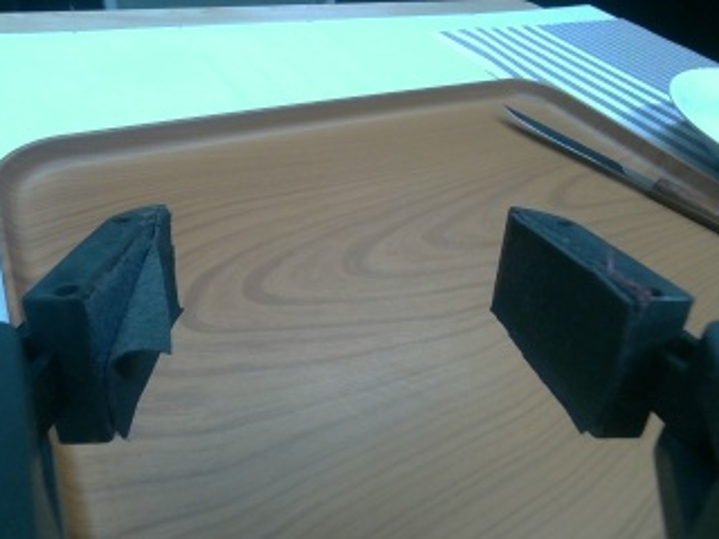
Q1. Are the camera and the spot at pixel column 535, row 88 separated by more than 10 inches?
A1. Yes.

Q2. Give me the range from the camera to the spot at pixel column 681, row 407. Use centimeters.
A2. Around 7.5 centimeters.

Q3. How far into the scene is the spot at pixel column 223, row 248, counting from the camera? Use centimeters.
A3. Looks like 20.7 centimeters.

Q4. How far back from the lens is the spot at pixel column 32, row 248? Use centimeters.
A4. 18.4 centimeters, roughly.

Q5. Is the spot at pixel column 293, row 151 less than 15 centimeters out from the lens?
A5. No.

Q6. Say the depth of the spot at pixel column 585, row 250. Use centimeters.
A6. Roughly 9.2 centimeters from the viewpoint.

